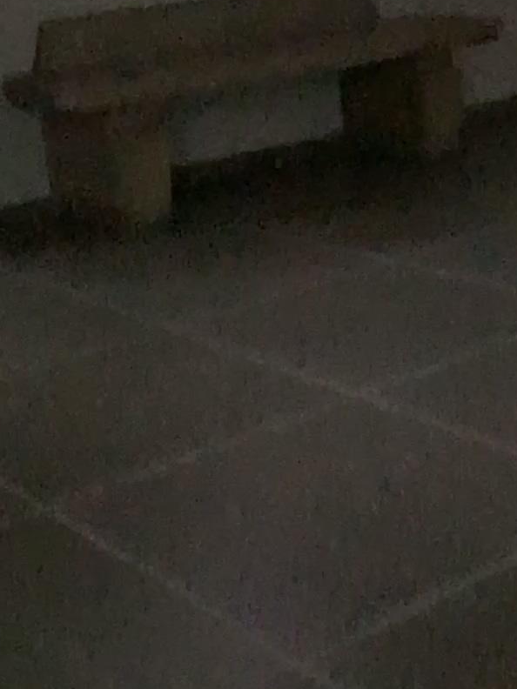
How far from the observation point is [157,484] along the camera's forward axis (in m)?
2.36

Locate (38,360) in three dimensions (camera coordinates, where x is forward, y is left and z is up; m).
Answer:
(3.02, 0.47, -0.03)

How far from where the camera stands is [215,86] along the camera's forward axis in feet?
13.7

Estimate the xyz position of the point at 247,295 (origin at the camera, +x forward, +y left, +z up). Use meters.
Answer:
(3.37, 0.03, 0.12)

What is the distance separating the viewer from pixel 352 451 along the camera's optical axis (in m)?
2.42

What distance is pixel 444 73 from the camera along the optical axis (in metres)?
4.75

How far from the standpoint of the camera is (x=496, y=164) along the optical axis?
4617 millimetres

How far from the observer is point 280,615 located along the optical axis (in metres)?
1.90

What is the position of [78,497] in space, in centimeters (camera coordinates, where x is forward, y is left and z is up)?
(234, 30, -25)

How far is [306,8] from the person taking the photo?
467 centimetres

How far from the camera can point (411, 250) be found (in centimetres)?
363

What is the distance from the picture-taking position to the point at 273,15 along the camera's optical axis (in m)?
4.62
